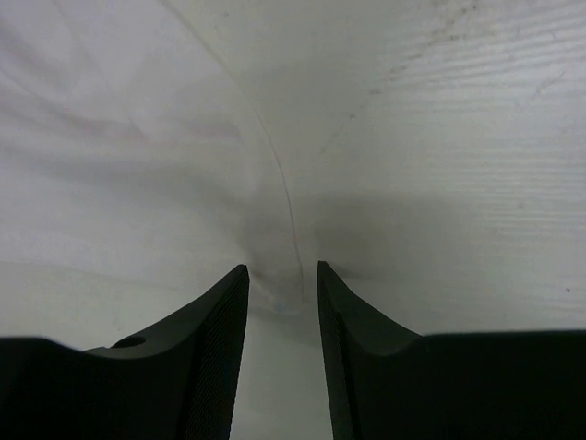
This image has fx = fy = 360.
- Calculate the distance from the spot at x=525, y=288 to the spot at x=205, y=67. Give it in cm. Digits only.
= 15.3
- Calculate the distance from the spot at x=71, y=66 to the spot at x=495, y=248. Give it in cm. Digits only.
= 21.1
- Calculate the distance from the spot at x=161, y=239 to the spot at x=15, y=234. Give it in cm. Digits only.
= 11.1
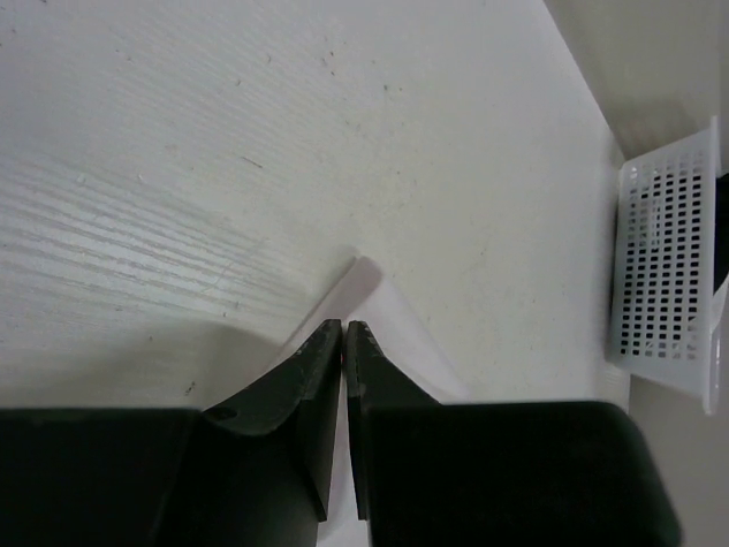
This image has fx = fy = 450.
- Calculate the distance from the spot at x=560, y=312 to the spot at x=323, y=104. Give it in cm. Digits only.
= 33.4
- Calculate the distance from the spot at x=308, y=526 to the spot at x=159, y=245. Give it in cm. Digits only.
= 10.5
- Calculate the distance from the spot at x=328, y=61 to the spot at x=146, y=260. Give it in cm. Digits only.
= 12.2
